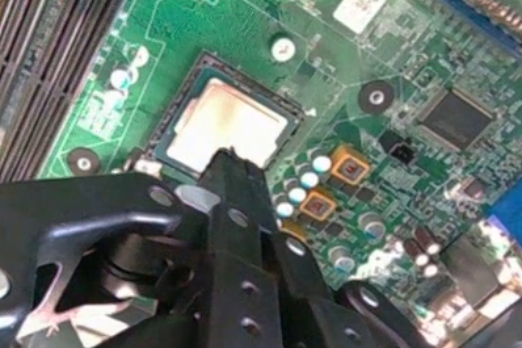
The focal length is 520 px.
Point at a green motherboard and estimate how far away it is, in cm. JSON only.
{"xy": [381, 83], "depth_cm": 17.6}
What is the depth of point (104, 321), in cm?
20.2
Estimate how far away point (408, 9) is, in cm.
16.3
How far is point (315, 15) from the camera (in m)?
0.164
